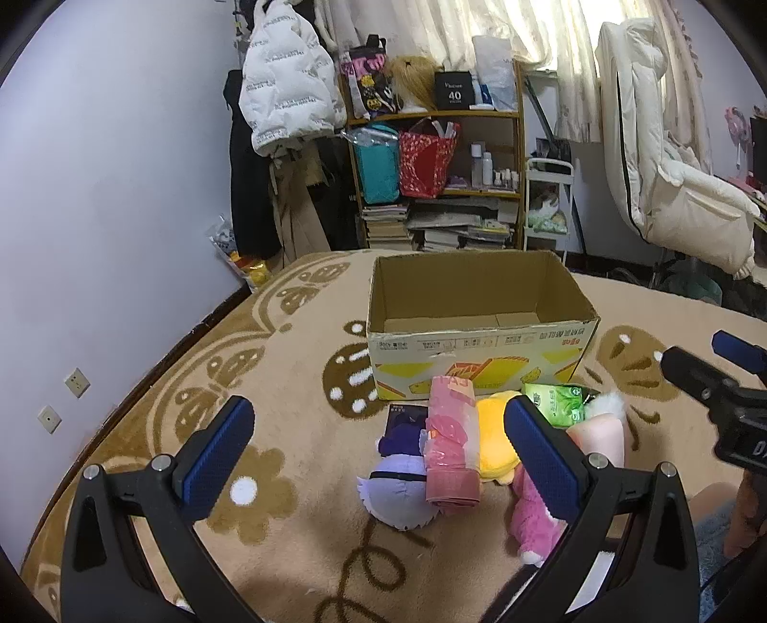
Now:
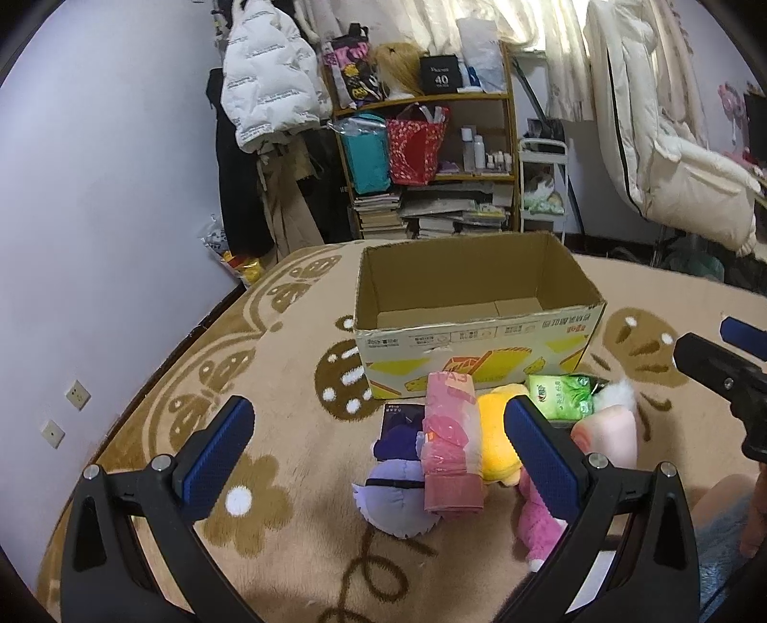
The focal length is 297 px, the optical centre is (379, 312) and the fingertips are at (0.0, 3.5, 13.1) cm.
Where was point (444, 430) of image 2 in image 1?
[445, 428]
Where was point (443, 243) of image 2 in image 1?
[451, 256]
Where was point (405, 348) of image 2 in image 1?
[413, 352]
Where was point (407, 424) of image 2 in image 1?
[410, 423]
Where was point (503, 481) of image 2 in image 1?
[498, 480]
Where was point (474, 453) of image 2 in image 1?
[473, 451]
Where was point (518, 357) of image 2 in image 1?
[516, 366]
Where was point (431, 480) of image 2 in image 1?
[433, 473]
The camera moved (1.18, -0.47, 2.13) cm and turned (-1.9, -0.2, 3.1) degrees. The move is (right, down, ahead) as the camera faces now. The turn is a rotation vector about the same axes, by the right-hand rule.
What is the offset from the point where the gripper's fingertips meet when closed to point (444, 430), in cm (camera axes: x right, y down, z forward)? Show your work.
Match in image 1: (445, 428)
Lens distortion: small
Without the rotation = (445, 428) rotated by (1.9, 0.2, -3.1) degrees = (451, 413)
Disparity in y = 413 − 430 = -17 px
Pixels from centre = 413 − 312 = 101 px
Depth = (focal length × move down − pixels from centre × move ahead) ÷ disparity = (297 × (-0.47) − 101 × 2.13) ÷ (-17) = (-139.59 − 215.13) ÷ (-17) = -354.72 ÷ (-17) = 20.9 cm
Right of the camera ≈ 4.9 cm
Down from the camera ≈ 8.9 cm
From the fingertips = (right, down, depth) − fingertips = (4.9, 8.9, 20.9) − (0.0, 3.5, 13.1) = (4.9, 5.4, 7.8) cm
Between the fingers? no
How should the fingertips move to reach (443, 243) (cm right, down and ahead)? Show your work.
Match in image 1: (451, 256)
Lens distortion: small
Without the rotation = (451, 256) rotated by (1.9, 0.2, -3.1) degrees = (449, 242)
Disparity in x = 449 − 443 = 6 px, too small to triangulate
Estimated depth ≈ 34.8 cm
Right of the camera ≈ 7.8 cm
Down from the camera ≈ -8.5 cm
From the fingertips = (right, down, depth) − fingertips = (7.8, -8.5, 34.8) − (0.0, 3.5, 13.1) = (7.8, -12.0, 21.7) cm
Between the fingers? no
